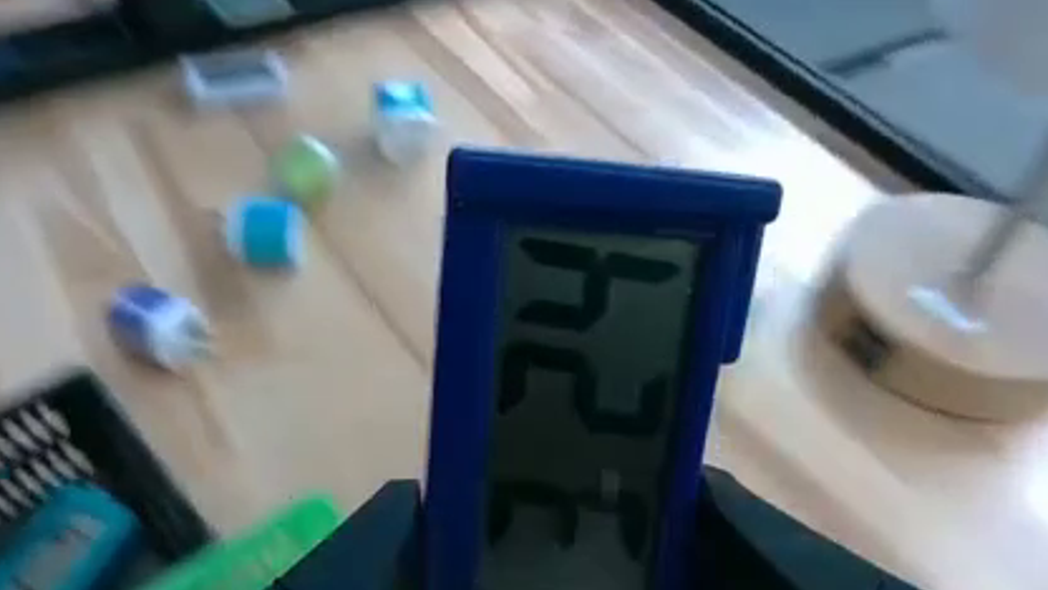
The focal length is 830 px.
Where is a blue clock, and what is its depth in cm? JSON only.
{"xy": [573, 482], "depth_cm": 9.7}
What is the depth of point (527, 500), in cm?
9.8
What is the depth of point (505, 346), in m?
0.094
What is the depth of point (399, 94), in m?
0.507
